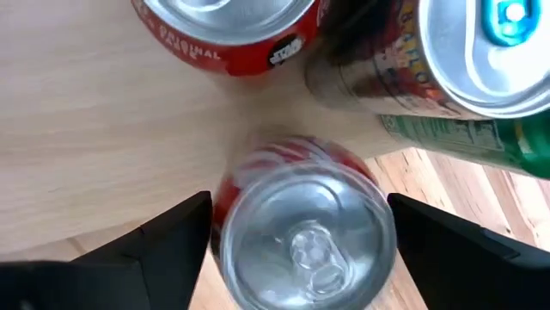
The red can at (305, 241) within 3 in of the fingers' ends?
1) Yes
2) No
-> 1
